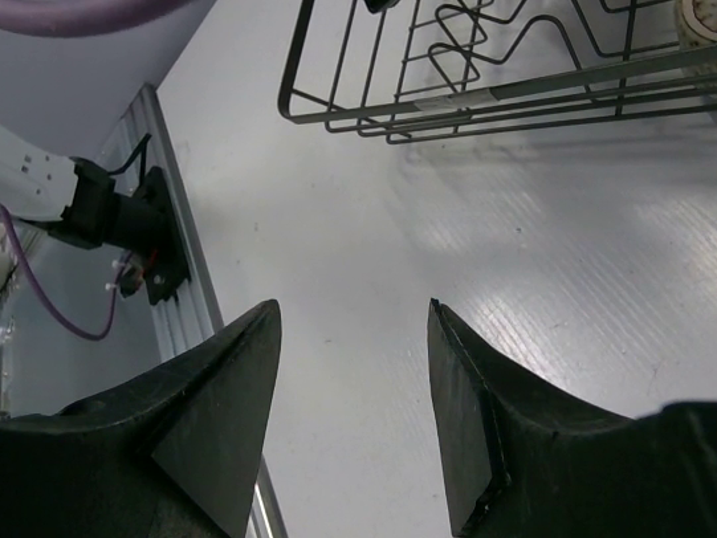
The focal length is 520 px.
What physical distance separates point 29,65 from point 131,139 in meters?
0.164

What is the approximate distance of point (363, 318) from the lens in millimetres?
409

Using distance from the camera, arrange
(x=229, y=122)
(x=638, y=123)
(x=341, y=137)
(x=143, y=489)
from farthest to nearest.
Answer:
1. (x=229, y=122)
2. (x=341, y=137)
3. (x=638, y=123)
4. (x=143, y=489)

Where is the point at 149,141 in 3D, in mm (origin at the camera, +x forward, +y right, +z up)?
(747, -301, 184)

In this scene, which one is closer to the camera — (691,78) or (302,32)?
(691,78)

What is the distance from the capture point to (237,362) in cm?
10.4

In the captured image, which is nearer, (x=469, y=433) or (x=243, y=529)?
(x=469, y=433)

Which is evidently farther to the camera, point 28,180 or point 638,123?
point 28,180

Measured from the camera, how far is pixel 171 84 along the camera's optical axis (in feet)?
2.493

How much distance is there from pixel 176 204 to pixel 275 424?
0.321 metres

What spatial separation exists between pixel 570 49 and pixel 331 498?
357mm

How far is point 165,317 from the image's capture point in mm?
605

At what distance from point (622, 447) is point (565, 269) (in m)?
0.291

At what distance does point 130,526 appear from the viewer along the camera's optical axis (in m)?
0.066

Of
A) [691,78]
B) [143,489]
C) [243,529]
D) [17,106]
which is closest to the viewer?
[143,489]

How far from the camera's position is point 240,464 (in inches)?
4.22

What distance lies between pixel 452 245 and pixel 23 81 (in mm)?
717

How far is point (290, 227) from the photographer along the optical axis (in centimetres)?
49.6

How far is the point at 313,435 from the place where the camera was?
1.367 ft

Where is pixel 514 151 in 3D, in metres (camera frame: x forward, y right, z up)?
(0.352, 0.107, 0.080)

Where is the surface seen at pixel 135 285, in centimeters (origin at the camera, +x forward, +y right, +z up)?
(66.5, -28.1, -2.1)

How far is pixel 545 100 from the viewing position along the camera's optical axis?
334 mm

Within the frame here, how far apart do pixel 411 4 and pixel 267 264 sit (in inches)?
10.74
